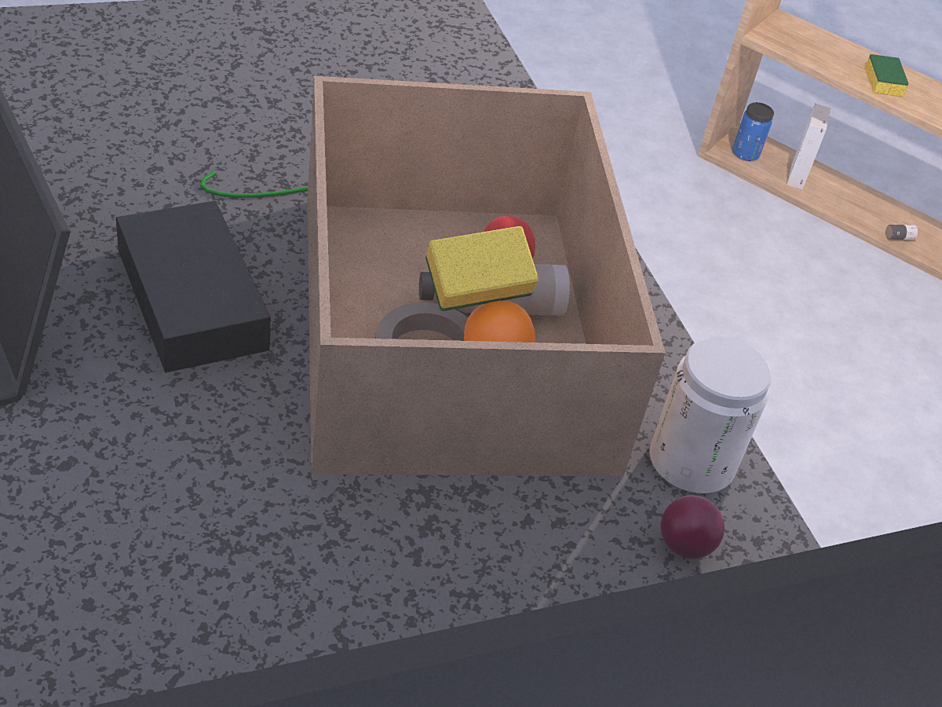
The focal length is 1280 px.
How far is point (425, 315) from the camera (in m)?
1.330
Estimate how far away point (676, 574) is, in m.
1.167
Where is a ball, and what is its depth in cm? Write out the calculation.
Position in the image: (692, 527)
Edges: (661, 527), (724, 527)
Size in pixels = 724 - 661 = 63 px
True size ≈ 5.6 cm
Distance = focal length * true size / size in pixels = 1280 * 5.6 / 63 = 113.8 cm
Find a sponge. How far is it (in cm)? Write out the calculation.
Position in the image: (481, 268)
Edges: (431, 277), (531, 259)
Size in pixels = sqrt((531 - 431)^2 + (277 - 259)^2) = 102 px
True size ≈ 10.0 cm
Distance = focal length * true size / size in pixels = 1280 * 10.0 / 102 = 125.5 cm
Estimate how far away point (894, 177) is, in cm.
309.8
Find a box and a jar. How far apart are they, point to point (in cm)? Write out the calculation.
Box: at (192, 286), depth ≈ 128.0 cm
Jar: at (710, 414), depth ≈ 115.8 cm
Offset in the image plane ≈ 50.8 cm
Depth offset = 128.0 - 115.8 = 12.2 cm
Straight-line distance = sqrt(offset in the image plane^2 + depth offset^2) = sqrt(50.8^2 + 12.2^2) = 52.2 cm
